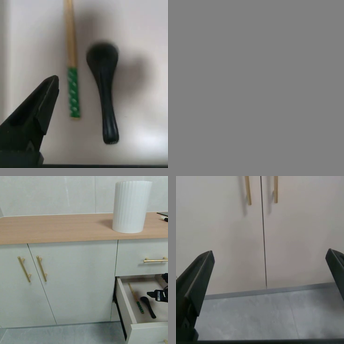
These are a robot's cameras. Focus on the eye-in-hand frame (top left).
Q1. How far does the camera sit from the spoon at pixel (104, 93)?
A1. 8.3 in

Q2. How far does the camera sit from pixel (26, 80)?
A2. 9.8 in

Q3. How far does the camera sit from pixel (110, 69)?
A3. 8.4 in

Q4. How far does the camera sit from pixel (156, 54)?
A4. 8.3 in

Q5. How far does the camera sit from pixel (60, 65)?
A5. 9.5 in

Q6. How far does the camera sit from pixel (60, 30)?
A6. 9.7 in

